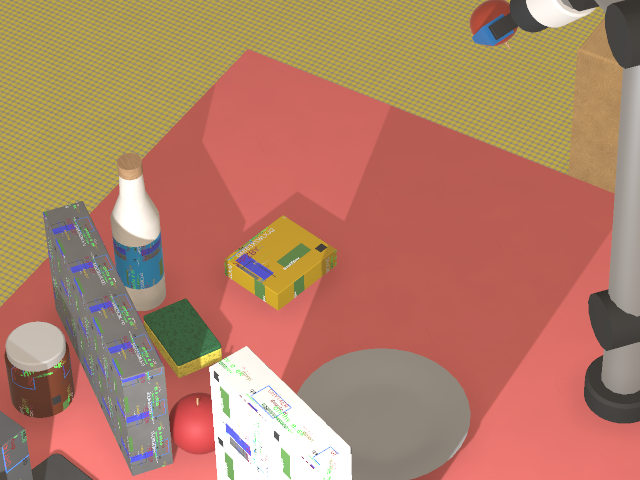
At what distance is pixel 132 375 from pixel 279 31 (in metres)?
2.225

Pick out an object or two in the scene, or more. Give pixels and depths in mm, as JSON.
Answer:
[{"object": "sponge", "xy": [182, 338], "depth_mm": 3113}, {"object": "box", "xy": [109, 338], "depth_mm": 2918}]

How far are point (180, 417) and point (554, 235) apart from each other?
591 millimetres

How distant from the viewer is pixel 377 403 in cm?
306.4

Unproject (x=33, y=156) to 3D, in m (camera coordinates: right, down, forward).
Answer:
(-0.542, -0.158, 4.778)

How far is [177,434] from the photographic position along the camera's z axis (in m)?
2.981

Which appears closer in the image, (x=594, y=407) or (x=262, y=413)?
(x=262, y=413)

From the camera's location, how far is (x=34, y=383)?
9.876 ft

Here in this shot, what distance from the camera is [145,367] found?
2885mm

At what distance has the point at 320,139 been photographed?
340.5 cm

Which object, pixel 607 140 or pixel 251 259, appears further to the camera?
pixel 607 140

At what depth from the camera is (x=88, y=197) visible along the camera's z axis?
469.7 centimetres

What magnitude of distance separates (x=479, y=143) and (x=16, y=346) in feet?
2.420

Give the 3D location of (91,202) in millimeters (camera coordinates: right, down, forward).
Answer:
(-424, -70, 4687)

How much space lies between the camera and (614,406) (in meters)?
3.017

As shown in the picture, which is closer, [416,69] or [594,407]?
[594,407]

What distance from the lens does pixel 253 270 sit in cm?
319.0

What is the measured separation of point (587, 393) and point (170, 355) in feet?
1.675
